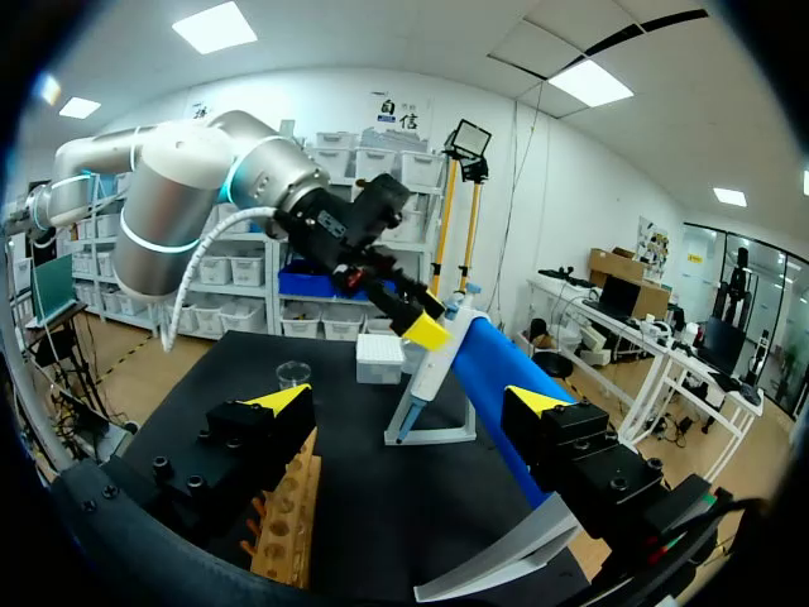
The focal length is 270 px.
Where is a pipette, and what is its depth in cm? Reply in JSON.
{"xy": [430, 367], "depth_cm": 28.9}
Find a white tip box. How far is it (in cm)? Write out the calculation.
Location: (381, 358)
Opposite edges: (357, 358), (405, 358)
Span in pixels = 405 - 357 = 48 px
True span ~ 10.6 cm
Distance from the camera = focal length * true span / span in pixels = 270 * 10.6 / 48 = 59.6 cm
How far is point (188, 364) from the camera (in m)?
1.488
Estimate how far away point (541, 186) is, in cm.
241.3
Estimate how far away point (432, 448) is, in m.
0.407
